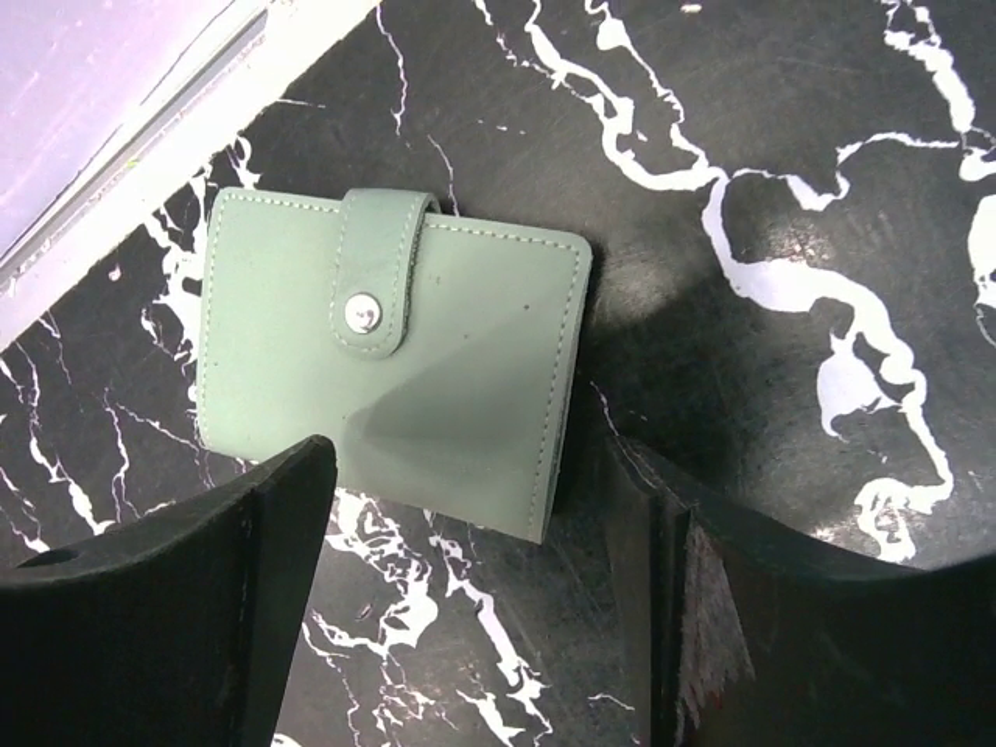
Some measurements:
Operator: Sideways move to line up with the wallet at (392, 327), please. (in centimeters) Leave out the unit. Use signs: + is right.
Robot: -2
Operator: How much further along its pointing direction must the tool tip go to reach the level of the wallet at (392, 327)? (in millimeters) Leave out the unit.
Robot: 25
